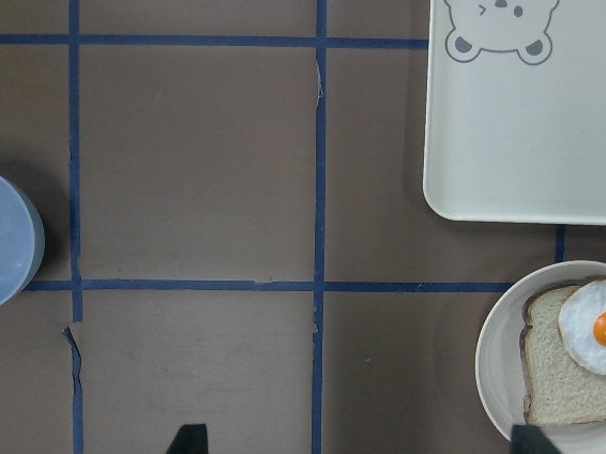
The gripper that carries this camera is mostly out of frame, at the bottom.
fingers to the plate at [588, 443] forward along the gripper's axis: 0.314 m
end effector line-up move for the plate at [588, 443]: right by 0.253 m, then down by 0.161 m
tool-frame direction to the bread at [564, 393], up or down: down
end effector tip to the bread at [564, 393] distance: 0.401 m
